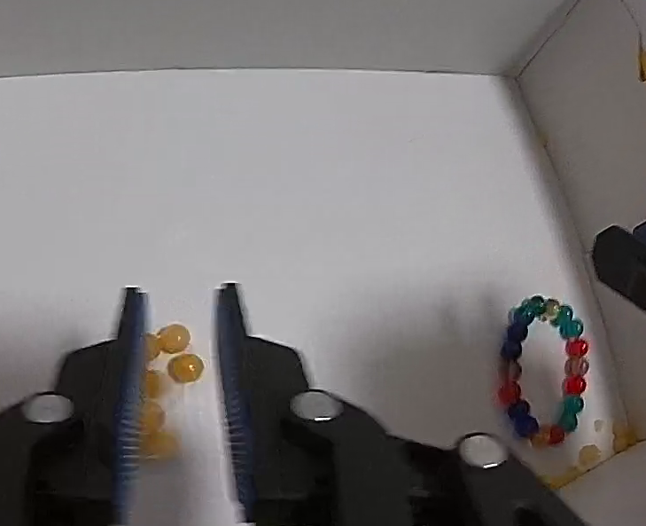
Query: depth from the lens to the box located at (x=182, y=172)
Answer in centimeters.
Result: around 22 centimeters
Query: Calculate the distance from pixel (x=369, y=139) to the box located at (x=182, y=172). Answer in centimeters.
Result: around 9 centimeters
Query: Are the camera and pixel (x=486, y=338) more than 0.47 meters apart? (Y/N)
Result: N
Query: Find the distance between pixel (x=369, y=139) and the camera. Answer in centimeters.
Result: around 25 centimeters
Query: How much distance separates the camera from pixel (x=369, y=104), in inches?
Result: around 10 inches
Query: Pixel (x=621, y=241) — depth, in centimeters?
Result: around 16 centimeters
